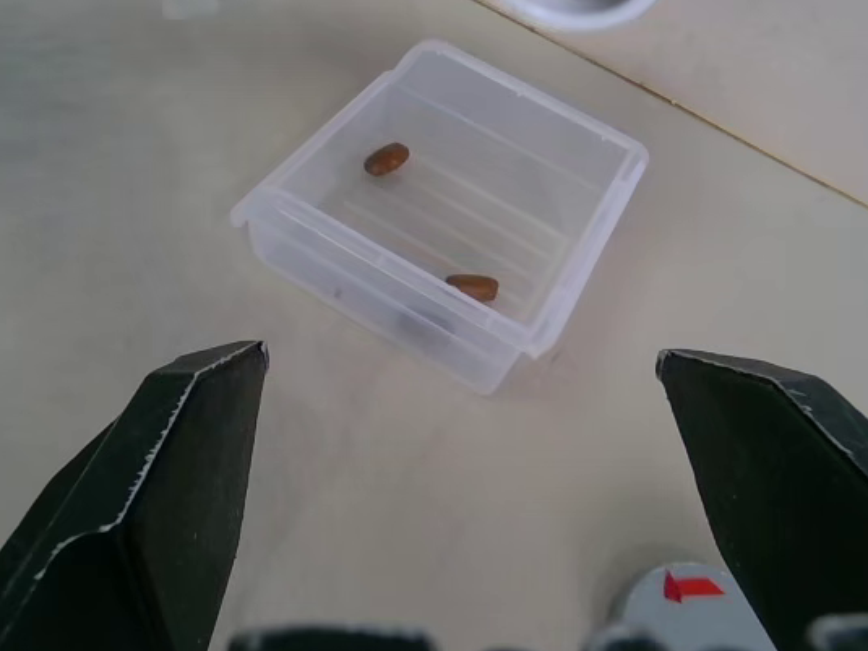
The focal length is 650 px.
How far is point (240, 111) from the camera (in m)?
0.26
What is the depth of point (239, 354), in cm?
9.1
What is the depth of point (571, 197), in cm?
25.7
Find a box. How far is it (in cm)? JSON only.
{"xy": [375, 281], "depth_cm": 19.0}
